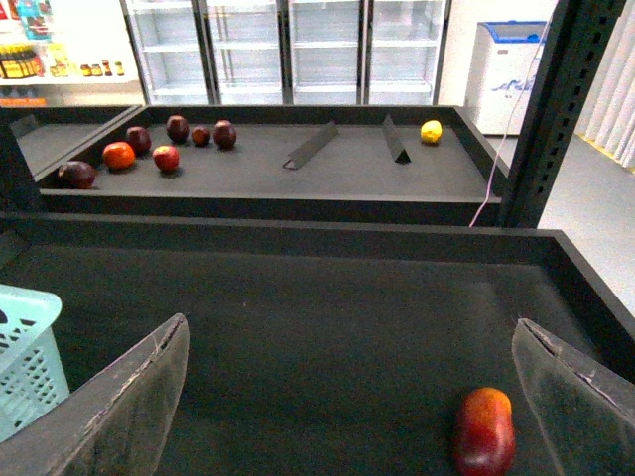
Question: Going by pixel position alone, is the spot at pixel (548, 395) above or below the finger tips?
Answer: The spot at pixel (548, 395) appears below the finger tips in the image.

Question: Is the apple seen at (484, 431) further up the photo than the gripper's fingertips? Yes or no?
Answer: No.

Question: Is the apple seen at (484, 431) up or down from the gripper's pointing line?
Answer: It's down in the gripper's frame.

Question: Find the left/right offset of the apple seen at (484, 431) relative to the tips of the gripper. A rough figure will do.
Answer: I'd say 18 cm to the right.

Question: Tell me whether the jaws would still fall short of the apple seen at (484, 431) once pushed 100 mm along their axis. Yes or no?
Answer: yes

